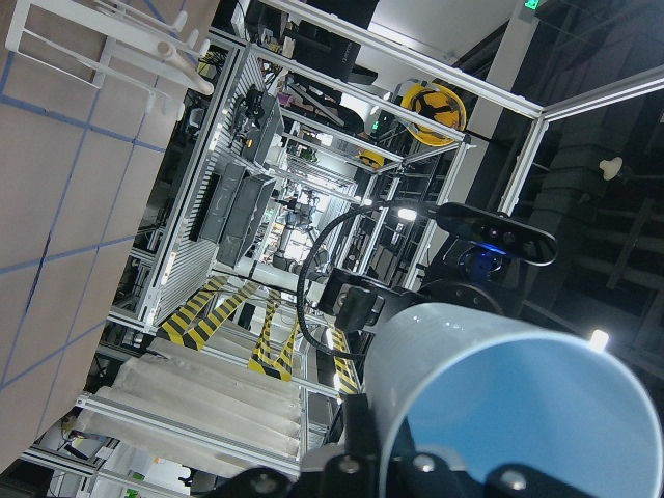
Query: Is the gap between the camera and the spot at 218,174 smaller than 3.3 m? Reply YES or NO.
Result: YES
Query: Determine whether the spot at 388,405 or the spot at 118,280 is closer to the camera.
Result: The spot at 388,405 is closest.
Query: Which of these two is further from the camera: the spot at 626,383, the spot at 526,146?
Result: The spot at 526,146 is further away.
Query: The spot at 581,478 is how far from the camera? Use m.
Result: Its depth is about 0.159 m.
